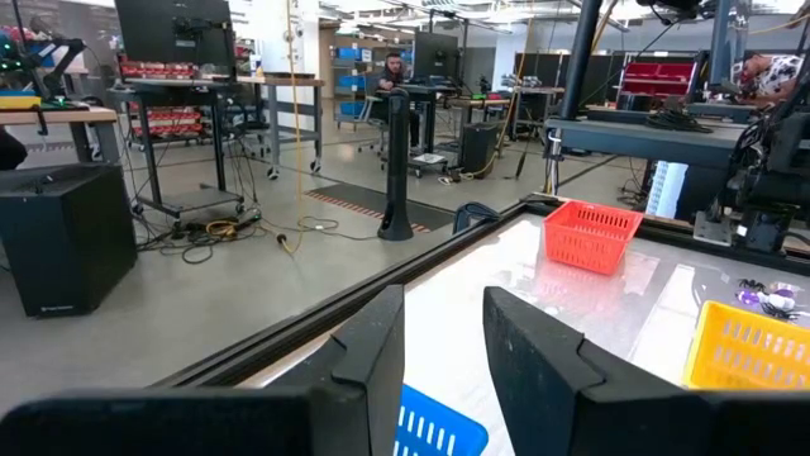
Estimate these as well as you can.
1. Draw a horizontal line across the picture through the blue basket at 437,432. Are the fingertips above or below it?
above
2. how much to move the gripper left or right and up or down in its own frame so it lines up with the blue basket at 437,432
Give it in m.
right by 0.006 metres and down by 0.134 metres
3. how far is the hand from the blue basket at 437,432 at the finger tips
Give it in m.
roughly 0.159 metres
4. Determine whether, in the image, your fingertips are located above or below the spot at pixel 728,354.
above
